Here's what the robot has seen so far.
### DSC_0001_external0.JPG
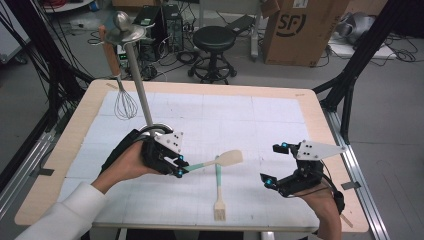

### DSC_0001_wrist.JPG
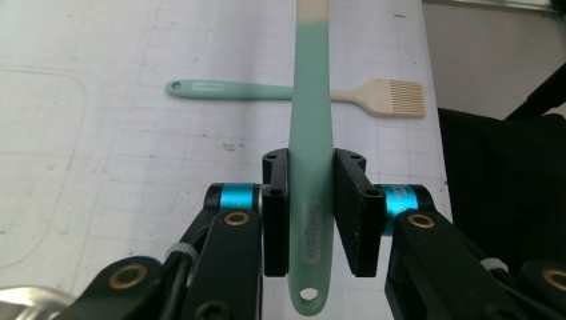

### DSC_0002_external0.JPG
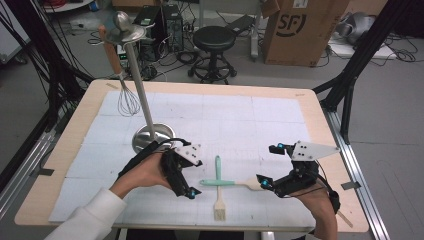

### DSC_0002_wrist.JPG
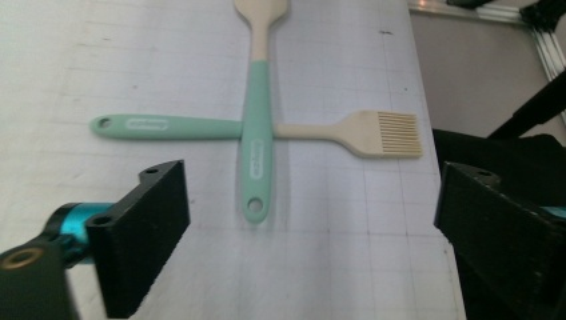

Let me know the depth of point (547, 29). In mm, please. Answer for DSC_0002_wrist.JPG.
The estimated depth of point (547, 29) from the camera is 1105 mm.
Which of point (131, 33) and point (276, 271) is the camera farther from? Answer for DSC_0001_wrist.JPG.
Between point (131, 33) and point (276, 271), the more distant from the lens is point (131, 33).
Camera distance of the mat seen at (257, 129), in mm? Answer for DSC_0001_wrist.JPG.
The camera sees the mat seen at (257, 129) at a depth of 220 mm.
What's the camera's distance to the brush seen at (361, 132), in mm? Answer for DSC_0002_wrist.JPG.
Along the camera's viewing axis, the brush seen at (361, 132) is 184 mm out.
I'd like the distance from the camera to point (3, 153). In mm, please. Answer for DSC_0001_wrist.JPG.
The range from the camera to point (3, 153) is 205 mm.
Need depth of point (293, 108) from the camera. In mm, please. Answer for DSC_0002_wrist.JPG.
The distance from the camera to point (293, 108) is 193 mm.
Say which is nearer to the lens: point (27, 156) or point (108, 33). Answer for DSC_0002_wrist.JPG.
Point (27, 156) and point (108, 33) differ in depth, and the closer of them is point (27, 156).
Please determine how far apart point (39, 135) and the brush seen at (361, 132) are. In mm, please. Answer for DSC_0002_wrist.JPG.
Taking depth into account, point (39, 135) and the brush seen at (361, 132) are 193 mm apart.
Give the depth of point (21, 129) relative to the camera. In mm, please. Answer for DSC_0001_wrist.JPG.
The distance between the camera and point (21, 129) comes out to 211 mm.
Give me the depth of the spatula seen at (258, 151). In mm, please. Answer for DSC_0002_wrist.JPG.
Along the camera's viewing axis, the spatula seen at (258, 151) is 166 mm out.
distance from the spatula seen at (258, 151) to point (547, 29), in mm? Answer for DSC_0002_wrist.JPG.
Point (547, 29) lies at a distance from the spatula seen at (258, 151) of about 1477 mm.
